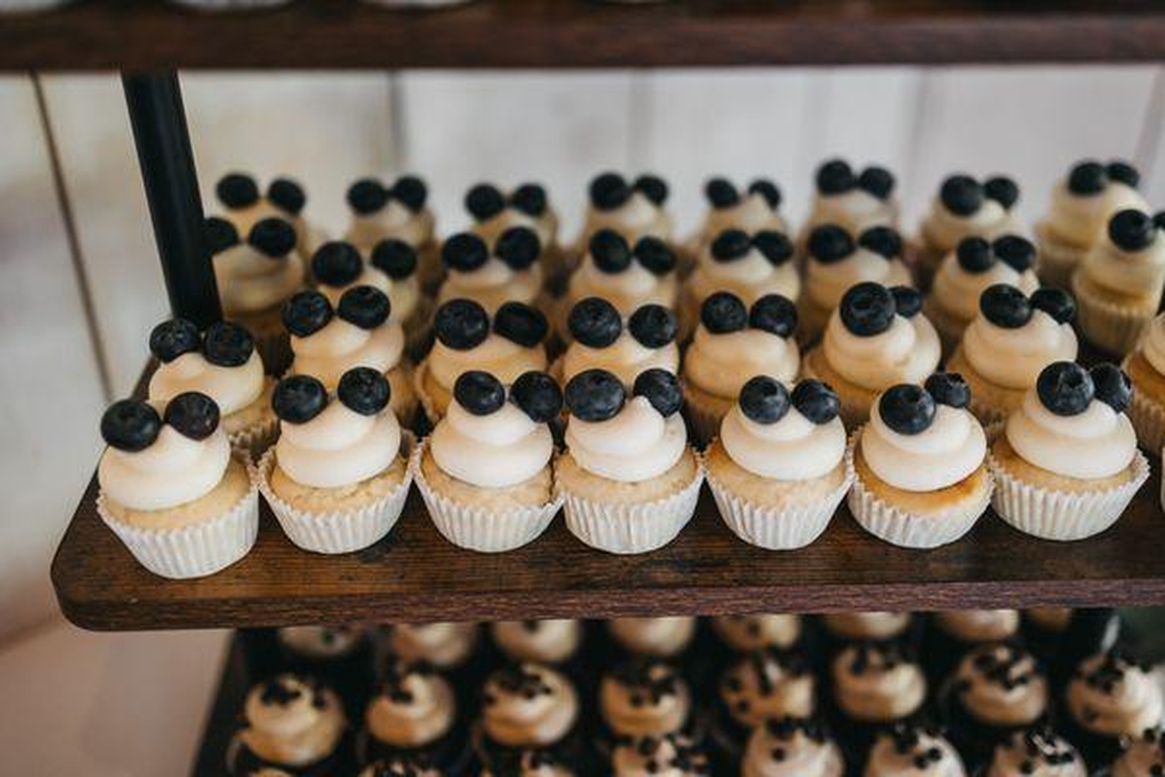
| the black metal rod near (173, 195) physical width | 16mm |
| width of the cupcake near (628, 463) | 45mm |
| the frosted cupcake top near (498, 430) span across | 39mm |
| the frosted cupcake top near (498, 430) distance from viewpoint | 602mm |
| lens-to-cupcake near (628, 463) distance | 601mm |
